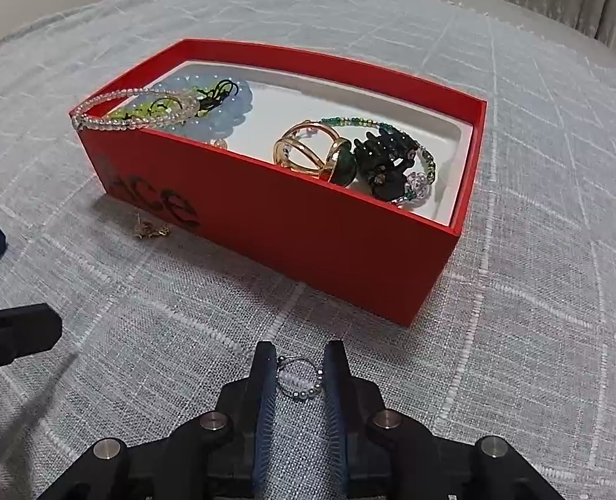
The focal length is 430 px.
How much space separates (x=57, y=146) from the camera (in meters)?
0.234

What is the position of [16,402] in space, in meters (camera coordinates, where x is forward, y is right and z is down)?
(0.113, -0.126, 0.064)

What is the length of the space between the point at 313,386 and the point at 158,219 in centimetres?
11.5

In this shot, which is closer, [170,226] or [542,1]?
[170,226]

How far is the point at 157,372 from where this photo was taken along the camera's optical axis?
0.421ft

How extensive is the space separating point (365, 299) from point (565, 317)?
0.340 feet

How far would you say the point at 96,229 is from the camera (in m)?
0.176

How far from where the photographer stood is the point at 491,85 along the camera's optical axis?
1.082 feet

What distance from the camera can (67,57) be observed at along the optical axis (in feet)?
1.324

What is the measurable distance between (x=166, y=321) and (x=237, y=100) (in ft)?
0.360

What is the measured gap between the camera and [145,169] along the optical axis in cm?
15.1

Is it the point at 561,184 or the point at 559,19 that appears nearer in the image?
the point at 561,184

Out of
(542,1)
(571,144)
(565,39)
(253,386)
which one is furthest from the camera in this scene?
(542,1)

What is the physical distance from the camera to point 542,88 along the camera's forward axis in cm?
36.4

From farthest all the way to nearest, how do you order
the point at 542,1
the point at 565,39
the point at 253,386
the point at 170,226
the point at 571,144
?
1. the point at 542,1
2. the point at 565,39
3. the point at 571,144
4. the point at 170,226
5. the point at 253,386

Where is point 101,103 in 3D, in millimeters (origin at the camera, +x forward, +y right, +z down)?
(163, -108, -78)

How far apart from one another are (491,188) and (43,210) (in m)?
0.276

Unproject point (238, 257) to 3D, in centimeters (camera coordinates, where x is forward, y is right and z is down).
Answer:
(16.4, -3.1, 0.3)

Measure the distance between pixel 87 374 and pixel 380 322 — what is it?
0.122 m

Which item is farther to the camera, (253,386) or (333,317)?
(333,317)

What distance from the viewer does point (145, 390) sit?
12.4cm

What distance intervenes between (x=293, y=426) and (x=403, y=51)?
416 mm

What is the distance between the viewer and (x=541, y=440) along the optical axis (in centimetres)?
11.0
